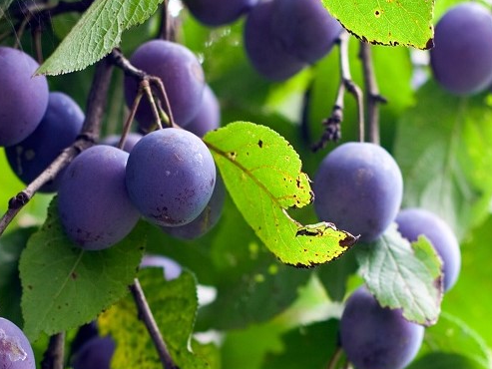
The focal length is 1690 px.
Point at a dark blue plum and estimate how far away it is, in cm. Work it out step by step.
Pixel: (96, 199)
Edges: (95, 249), (98, 146)
Apparent size = √((98 - 95)² + (249 - 146)²) = 103 px
Actual size ≈ 2.8 cm
Depth = focal length · actual size / apparent size = 1690 · 2.8 / 103 = 45.9 cm
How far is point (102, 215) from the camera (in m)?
0.46
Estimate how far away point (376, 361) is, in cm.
52.1
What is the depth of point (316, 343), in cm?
56.1
